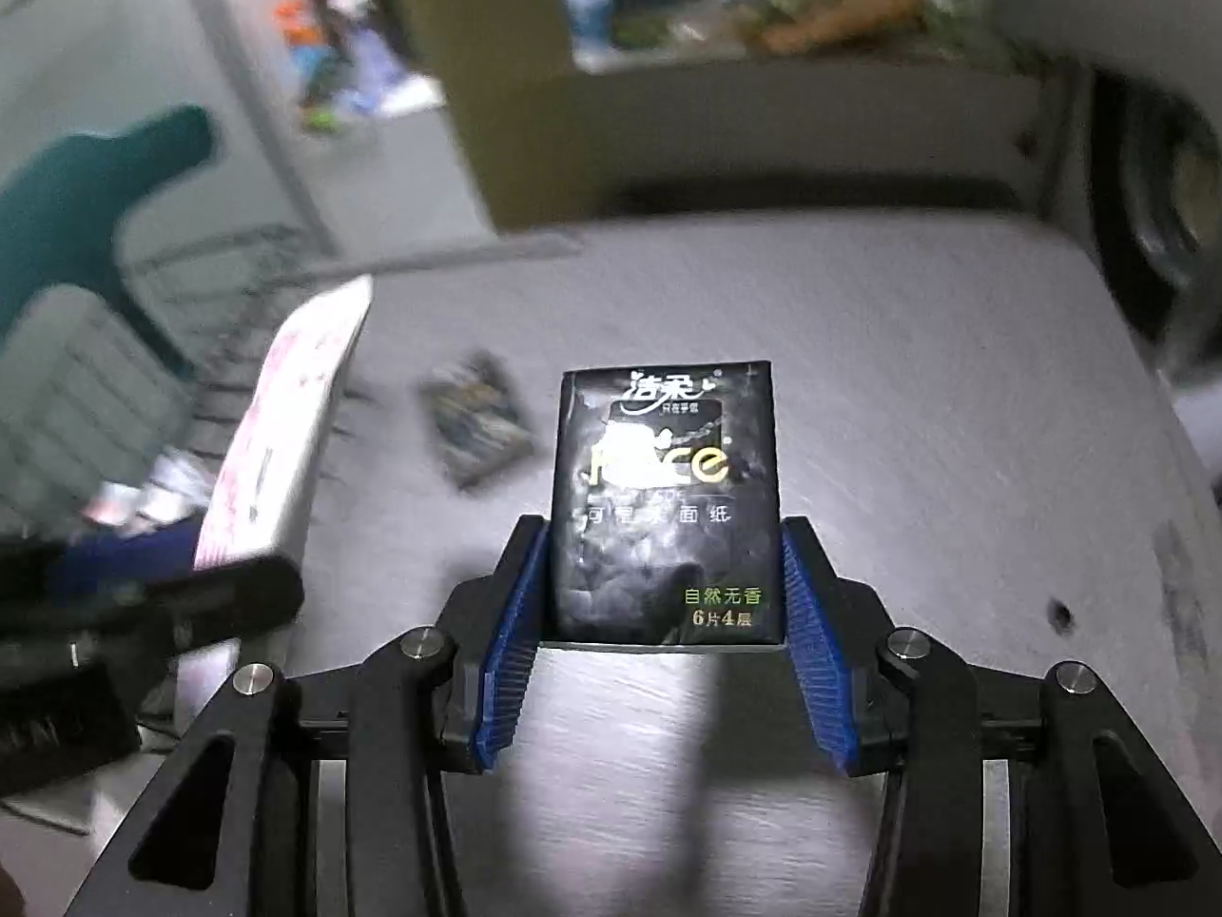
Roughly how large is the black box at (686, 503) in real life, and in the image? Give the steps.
Real size ≈ 4.6 cm
Opposite edges: (552, 506), (778, 502)
Apparent size = sqrt((778 - 552)^2 + (506 - 502)^2) = 226 px
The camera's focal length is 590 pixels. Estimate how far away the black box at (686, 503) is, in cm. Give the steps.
Distance from the camera = focal length * real size / apparent size = 590 * 4.6 / 226 = 12.0 cm
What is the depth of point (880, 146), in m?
0.82
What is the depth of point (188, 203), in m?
0.73
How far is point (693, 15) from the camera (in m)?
0.77
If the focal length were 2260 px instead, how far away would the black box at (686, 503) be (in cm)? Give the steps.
Distance from the camera = focal length * real size / apparent size = 2260 * 4.6 / 226 = 46.0 cm
